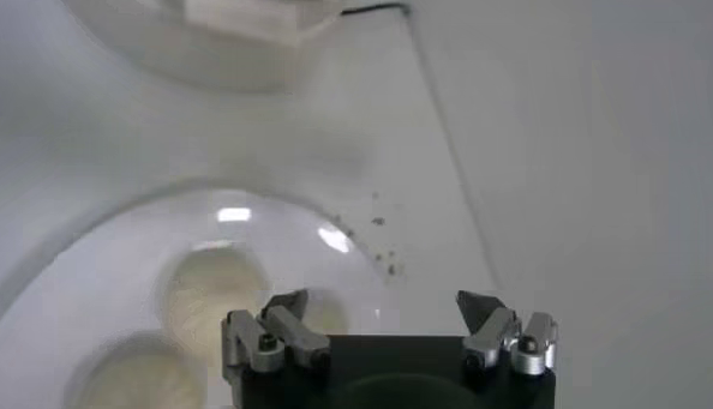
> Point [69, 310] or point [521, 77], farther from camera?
point [521, 77]
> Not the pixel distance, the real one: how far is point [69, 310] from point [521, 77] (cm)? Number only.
48.0
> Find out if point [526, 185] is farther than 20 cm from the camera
yes
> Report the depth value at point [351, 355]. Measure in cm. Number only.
15.6
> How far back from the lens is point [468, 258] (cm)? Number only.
48.6
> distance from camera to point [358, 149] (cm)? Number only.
46.1
